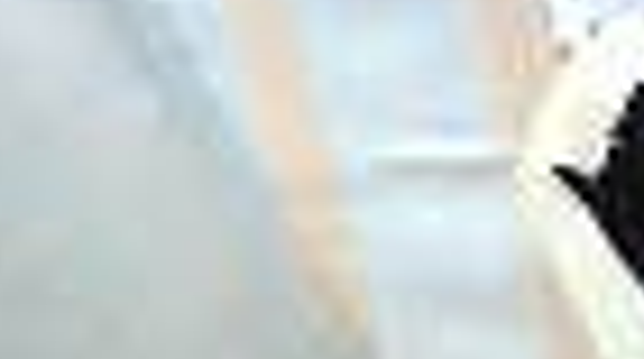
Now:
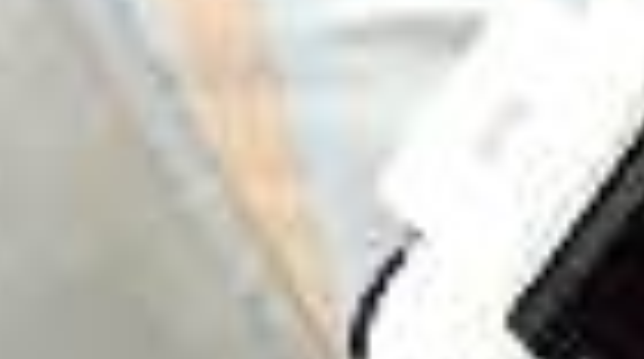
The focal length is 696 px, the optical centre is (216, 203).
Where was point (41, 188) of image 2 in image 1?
[212, 268]
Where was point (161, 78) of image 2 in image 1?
[273, 202]
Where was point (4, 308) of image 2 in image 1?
[197, 333]
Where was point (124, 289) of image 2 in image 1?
[257, 327]
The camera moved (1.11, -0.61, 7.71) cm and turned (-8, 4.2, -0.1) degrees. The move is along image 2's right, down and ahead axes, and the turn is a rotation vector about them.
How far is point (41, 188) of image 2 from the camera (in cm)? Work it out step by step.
Same point in image 1: (212, 268)
Lens distortion: small
Corrected for the turn = (212, 268) rotated by (8, -4.2, 0.1) degrees = (161, 171)
Shift in x = 161 - 41 = 120 px
Pixels from centre = 161 - 216 = -55 px
Depth = (focal length · move right - pixels from centre · move ahead) / shift = (696 · 1.11 - (-55) · 7.71) / 120 = (772.56 - (-424.05)) / 120 = 1196.61 / 120 = 10.0 cm
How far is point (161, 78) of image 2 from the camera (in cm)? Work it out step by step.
Same point in image 1: (273, 202)
Lens distortion: small
Corrected for the turn = (273, 202) rotated by (8, -4.2, 0.1) degrees = (222, 104)
Shift in x = 222 - 161 = 61 px
Pixels from centre = 222 - 216 = 6 px
Depth = (focal length · move right - pixels from centre · move ahead) / shift = (696 · 1.11 - 6 · 7.71) / 61 = (772.56 - 46.26) / 61 = 726.3 / 61 = 11.9 cm
